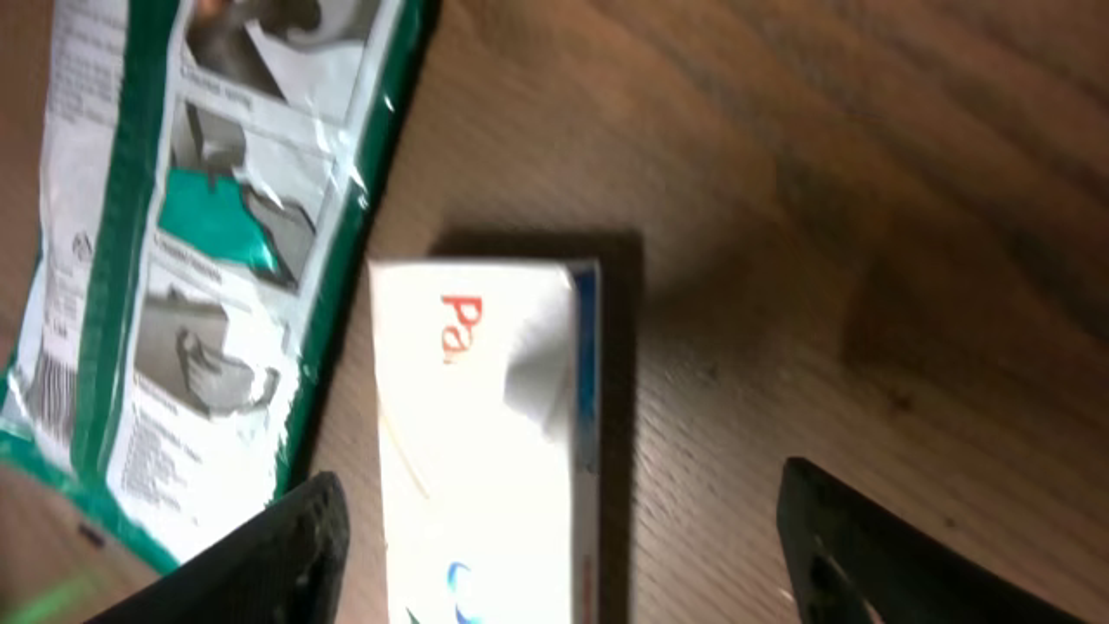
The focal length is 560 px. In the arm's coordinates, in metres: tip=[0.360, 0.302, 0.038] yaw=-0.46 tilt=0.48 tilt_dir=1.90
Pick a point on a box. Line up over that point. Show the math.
Box: pixel (487, 330)
Going straight down, the gripper lands at: (599, 455)
Error right in the image ≈ -0.021 m
Error up in the image ≈ 0.027 m
Image right, in the arm's axes = (cos(yaw), sin(yaw)) = (cos(-0.46), sin(-0.46)) = (0.896, -0.444)
Image up, in the arm's axes = (-sin(yaw), cos(yaw)) = (0.444, 0.896)
Move = error right * image right + error up * image up = -0.021 * (0.896, -0.444) + 0.027 * (0.444, 0.896) = (-0.007, 0.034) m
New position = tip + move = (0.360, 0.302) + (-0.007, 0.034) = (0.353, 0.336) m
Distance to move = sqrt((-0.007)^2 + 0.034^2) = 0.035 m
Already lined up (within 0.02 m)? 0.035 >= 0.02, so no
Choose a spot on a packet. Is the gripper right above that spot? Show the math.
Packet: pixel (226, 101)
Going straight down, the gripper lands at: (599, 455)
Error right in the image ≈ -0.100 m
Error up in the image ≈ 0.083 m
Image right, in the arm's axes = (cos(yaw), sin(yaw)) = (cos(-0.46), sin(-0.46)) = (0.896, -0.444)
Image up, in the arm's axes = (-sin(yaw), cos(yaw)) = (0.444, 0.896)
Move = error right * image right + error up * image up = -0.100 * (0.896, -0.444) + 0.083 * (0.444, 0.896) = (-0.053, 0.119) m
New position = tip + move = (0.360, 0.302) + (-0.053, 0.119) = (0.307, 0.421) m
Distance to move = sqrt((-0.053)^2 + 0.119^2) = 0.130 m
Lined up (within 0.02 m)? 0.130 >= 0.02, so no
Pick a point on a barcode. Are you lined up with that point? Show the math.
Barcode: pixel (52, 392)
Going straight down, the gripper lands at: (599, 455)
Error right in the image ≈ -0.198 m
Error up in the image ≈ -0.006 m (measured parallel to the ground, though from here the point appears above the landing spot)
Image right, in the arm's axes = (cos(yaw), sin(yaw)) = (cos(-0.46), sin(-0.46)) = (0.896, -0.444)
Image up, in the arm's axes = (-sin(yaw), cos(yaw)) = (0.444, 0.896)
Move = error right * image right + error up * image up = -0.198 * (0.896, -0.444) + (-0.006) * (0.444, 0.896) = (-0.180, 0.083) m
New position = tip + move = (0.360, 0.302) + (-0.180, 0.083) = (0.180, 0.385) m
Distance to move = sqrt((-0.180)^2 + 0.083^2) = 0.198 m
Lined up (within 0.02 m)? 0.198 >= 0.02, so no
